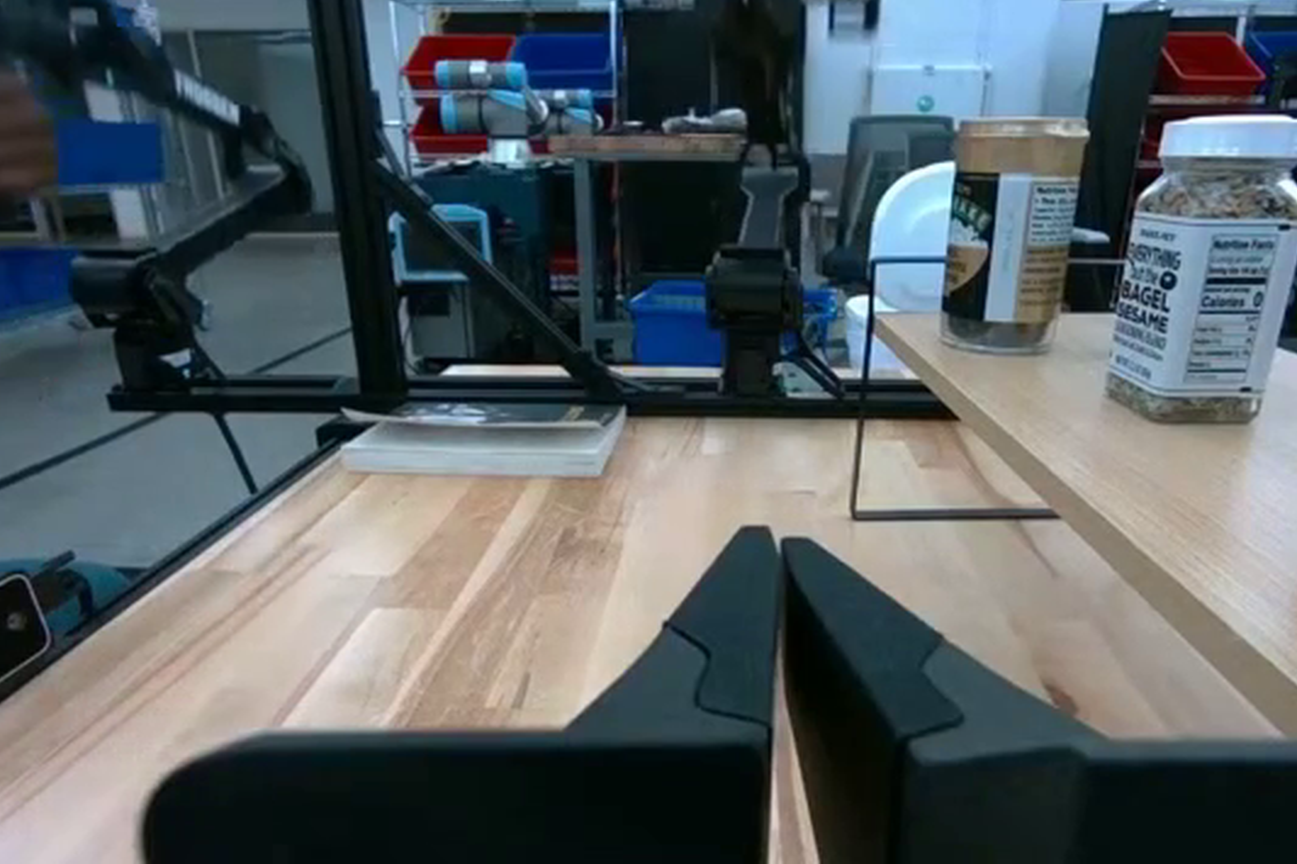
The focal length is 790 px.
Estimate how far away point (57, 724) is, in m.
0.355
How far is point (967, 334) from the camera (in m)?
0.399
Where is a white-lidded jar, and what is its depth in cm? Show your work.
Pixel: (1217, 234)
Endpoints: (1177, 422), (1241, 117)
Size in pixels = √((1241 - 1177)² + (422 - 117)²) = 312 px
Physical size ≈ 10.6 cm
Depth = focal length × physical size / size in pixels = 790 × 10.6 / 312 = 26.8 cm
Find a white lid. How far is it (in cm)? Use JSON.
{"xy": [1222, 135], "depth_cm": 26.3}
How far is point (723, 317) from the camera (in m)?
0.737
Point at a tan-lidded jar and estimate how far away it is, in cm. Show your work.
Pixel: (1018, 154)
Endpoints: (1004, 352), (1023, 117)
Size in pixels = √((1023 - 1004)² + (352 - 117)²) = 236 px
Physical size ≈ 11.0 cm
Depth = focal length × physical size / size in pixels = 790 × 11.0 / 236 = 36.8 cm
